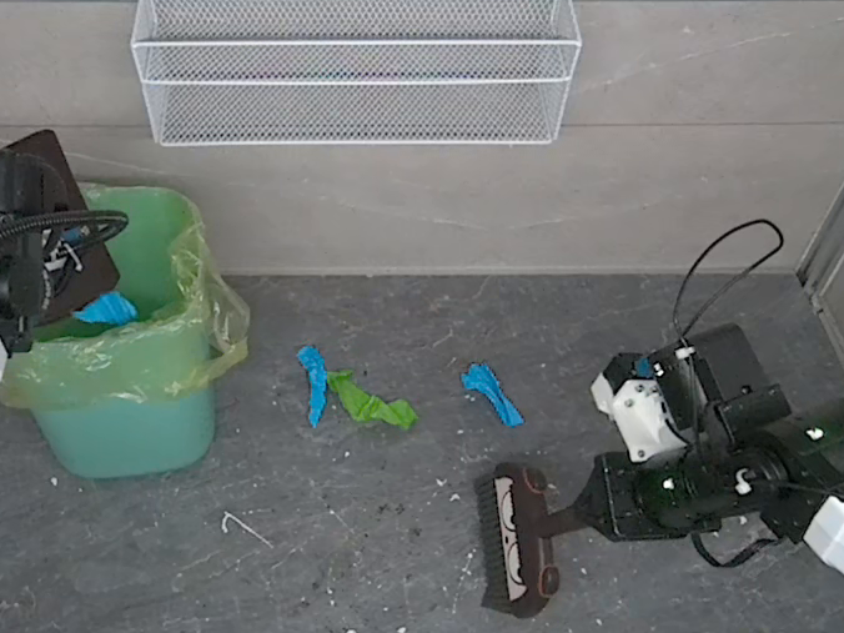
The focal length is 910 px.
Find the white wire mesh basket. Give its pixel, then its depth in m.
(216, 63), 0.913 m
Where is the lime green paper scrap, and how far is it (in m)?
(392, 411), 1.069 m
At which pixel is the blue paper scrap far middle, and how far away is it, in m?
(481, 377), 1.107 m
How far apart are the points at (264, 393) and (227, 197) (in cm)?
27.1
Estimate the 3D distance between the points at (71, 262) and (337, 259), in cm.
54.6
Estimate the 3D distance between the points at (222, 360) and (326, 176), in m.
0.340
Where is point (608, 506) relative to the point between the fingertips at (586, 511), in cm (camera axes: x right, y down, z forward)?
-1.2, -2.2, -10.7
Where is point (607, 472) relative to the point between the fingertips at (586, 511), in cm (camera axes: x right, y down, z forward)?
-1.1, -4.7, -10.1
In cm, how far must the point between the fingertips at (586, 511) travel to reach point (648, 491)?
11.9
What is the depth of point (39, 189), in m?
0.642
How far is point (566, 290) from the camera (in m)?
1.220
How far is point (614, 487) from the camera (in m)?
0.690
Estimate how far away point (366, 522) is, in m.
0.999
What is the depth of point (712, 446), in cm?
63.3
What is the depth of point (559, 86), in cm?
92.0
